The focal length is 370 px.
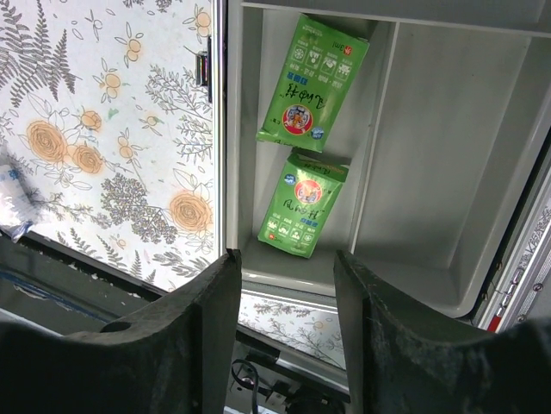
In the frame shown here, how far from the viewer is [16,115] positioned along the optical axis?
0.344 m

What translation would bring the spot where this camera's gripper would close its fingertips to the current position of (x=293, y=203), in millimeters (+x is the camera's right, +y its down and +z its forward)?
(5, -22, 65)

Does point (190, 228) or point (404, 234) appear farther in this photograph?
point (190, 228)

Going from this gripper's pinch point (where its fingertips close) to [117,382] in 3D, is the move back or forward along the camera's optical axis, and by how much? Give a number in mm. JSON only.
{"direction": "back", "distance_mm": 98}

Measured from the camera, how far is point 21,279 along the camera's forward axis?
1.468 ft

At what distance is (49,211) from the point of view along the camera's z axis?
390 millimetres

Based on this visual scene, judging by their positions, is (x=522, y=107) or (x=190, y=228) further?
(x=190, y=228)

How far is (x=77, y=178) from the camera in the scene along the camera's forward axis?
1.191 feet

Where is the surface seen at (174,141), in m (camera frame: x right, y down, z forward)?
(-0.086, -0.056, 0.323)

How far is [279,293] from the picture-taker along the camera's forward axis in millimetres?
219

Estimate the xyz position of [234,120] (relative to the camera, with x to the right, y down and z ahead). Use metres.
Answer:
(-0.019, -0.042, 0.181)

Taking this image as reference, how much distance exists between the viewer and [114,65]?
0.303m

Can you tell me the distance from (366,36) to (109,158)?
0.848 feet

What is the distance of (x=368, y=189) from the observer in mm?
217

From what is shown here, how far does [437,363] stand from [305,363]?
40.0 cm

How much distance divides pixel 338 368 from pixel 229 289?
34.0 cm

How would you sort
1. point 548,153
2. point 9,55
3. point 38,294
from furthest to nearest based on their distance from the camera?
1. point 38,294
2. point 9,55
3. point 548,153

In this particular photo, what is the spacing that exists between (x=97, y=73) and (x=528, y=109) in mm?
305

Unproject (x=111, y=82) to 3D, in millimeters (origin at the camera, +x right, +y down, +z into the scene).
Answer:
(-134, -102, 310)

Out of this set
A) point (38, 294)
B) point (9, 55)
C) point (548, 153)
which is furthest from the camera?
point (38, 294)

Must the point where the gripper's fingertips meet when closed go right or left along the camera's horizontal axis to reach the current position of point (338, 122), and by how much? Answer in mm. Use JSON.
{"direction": "right", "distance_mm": 30}

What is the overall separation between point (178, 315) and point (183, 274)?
1.052ft

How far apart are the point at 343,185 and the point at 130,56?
0.667ft

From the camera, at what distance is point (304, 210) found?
8.43 inches

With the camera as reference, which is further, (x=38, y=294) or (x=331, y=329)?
(x=38, y=294)

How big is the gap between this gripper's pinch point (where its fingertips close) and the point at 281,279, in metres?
0.074

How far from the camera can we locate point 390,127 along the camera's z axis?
0.650ft
